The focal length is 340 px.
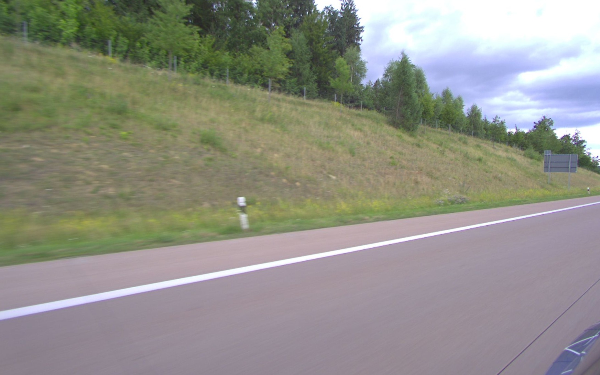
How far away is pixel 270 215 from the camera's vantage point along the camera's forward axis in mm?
12939

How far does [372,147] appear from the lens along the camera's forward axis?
98.3 ft

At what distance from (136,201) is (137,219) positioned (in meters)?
1.83

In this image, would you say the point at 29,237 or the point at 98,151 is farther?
the point at 98,151

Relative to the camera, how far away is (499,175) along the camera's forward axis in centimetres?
3825

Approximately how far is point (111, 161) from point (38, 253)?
788 centimetres

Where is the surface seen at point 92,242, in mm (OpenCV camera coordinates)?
(-4609, 1165, 7651)

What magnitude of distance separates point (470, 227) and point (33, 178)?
1450cm

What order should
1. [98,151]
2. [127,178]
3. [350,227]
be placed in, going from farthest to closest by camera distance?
[98,151]
[127,178]
[350,227]

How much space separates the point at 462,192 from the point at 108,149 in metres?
25.0

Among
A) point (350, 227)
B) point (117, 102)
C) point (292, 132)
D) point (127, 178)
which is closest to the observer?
point (350, 227)

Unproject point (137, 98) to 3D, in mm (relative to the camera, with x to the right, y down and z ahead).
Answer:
(-9600, -5023, 20059)

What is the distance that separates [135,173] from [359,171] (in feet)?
46.3

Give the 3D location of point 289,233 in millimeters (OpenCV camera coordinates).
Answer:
(-291, 1236, 9539)

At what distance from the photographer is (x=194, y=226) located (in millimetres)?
10663

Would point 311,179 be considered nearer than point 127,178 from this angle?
No

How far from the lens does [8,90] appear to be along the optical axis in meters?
15.8

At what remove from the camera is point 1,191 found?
33.8ft

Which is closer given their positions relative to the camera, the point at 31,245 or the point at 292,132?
the point at 31,245

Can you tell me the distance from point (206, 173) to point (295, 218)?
5.02 metres

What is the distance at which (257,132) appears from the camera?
23.0m

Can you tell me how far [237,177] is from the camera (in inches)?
640

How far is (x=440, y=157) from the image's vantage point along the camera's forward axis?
123 ft
